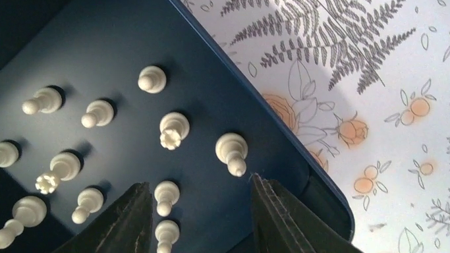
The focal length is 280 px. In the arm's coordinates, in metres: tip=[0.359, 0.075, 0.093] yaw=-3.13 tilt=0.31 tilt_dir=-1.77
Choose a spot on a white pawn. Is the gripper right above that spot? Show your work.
White pawn: pixel (2, 157)
Spot straight below the gripper: (201, 133)
Offset right in the image ~ -0.120 m
Offset up in the image ~ -0.011 m
Image right, in the arm's axes = (cos(yaw), sin(yaw)) = (cos(-3.13), sin(-3.13)) = (-1.000, -0.012)
Image up, in the arm's axes = (-sin(yaw), cos(yaw)) = (0.012, -1.000)
Move = offset right * image right + offset up * image up = -0.120 * (-1.000, -0.012) + (-0.011) * (0.012, -1.000) = (0.120, 0.012) m
Target = tip + move = (0.359, 0.075) + (0.120, 0.012) = (0.479, 0.087) m
Length of the move = sqrt(0.120**2 + 0.012**2) = 0.121 m
Lined up (within 0.02 m)? 0.121 >= 0.02, so no
